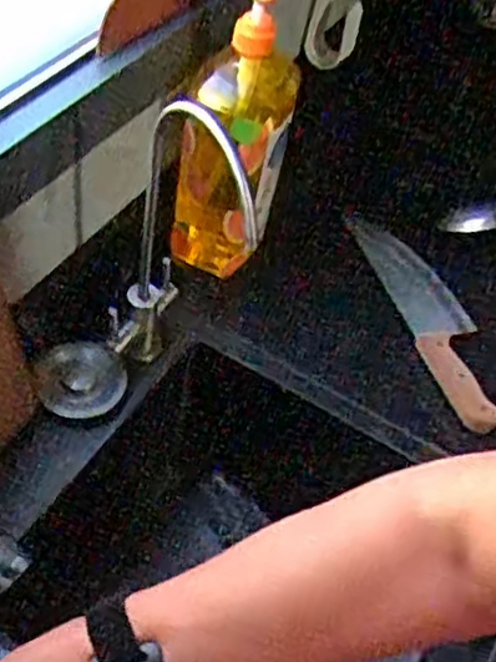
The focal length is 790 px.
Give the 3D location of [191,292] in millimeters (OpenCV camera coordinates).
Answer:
(-58, -39, 808)

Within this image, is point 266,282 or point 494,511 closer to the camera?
point 494,511

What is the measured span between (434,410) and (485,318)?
0.391 feet

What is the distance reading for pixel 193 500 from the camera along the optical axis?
2.456ft

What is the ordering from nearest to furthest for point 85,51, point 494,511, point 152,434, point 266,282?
point 494,511 < point 85,51 < point 152,434 < point 266,282

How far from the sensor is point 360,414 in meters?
0.784

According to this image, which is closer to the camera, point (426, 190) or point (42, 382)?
point (42, 382)

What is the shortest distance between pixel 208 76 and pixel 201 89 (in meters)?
0.014

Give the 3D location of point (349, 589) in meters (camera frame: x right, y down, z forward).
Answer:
(0.047, 0.119, 0.364)

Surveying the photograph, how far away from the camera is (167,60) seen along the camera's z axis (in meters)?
0.680

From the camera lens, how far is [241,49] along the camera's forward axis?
2.203 ft

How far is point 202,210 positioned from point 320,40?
1.103 ft

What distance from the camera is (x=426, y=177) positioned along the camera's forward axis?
2.677 feet

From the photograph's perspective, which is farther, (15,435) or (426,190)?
(426,190)

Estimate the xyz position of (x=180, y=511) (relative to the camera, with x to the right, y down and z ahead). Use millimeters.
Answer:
(-64, 171, 736)

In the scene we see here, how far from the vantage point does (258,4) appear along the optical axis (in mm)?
633

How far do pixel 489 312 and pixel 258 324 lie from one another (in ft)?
0.779

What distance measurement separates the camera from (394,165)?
786mm

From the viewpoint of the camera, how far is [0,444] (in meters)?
0.620

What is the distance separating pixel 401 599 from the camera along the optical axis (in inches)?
14.23

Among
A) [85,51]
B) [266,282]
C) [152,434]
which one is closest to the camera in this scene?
[85,51]

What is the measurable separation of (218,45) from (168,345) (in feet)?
0.892

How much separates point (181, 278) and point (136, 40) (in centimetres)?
23.4
